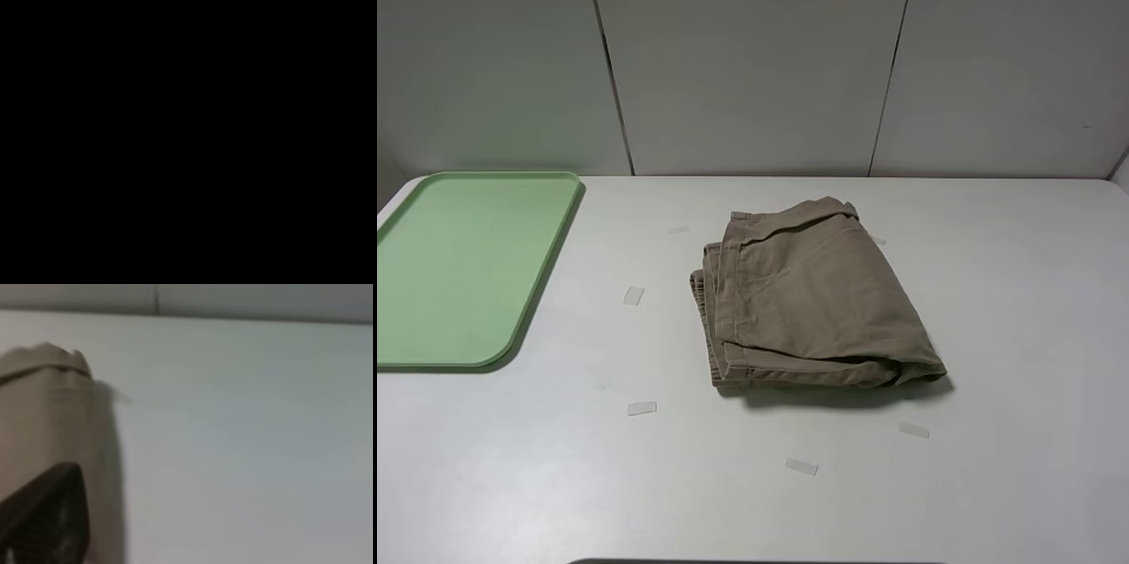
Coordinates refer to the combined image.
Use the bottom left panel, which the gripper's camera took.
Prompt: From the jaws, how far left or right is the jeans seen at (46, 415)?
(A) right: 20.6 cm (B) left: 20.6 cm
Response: B

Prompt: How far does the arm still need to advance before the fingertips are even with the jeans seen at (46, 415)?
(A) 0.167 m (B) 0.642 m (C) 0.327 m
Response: C

